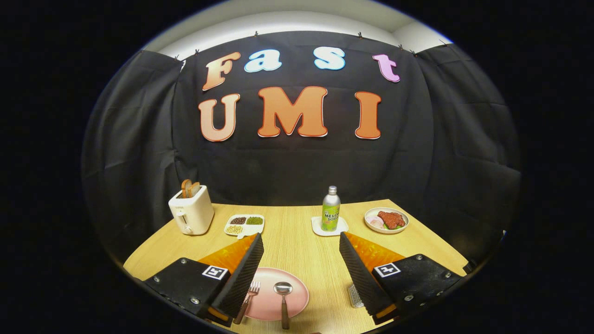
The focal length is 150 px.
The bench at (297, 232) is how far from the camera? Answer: 52.8 centimeters
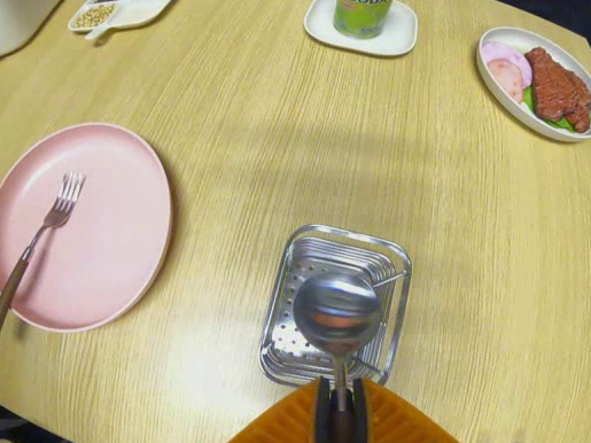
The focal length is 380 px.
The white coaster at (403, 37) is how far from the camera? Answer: 39.3 centimeters
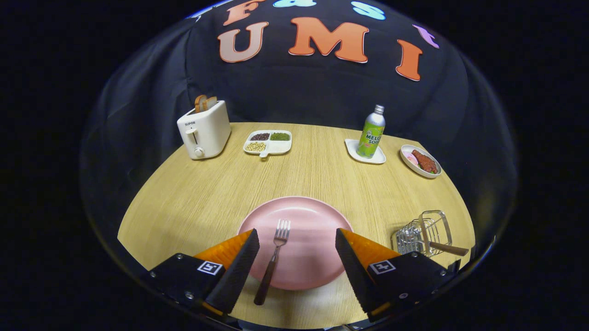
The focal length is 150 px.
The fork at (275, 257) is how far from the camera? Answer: 20.5 centimeters
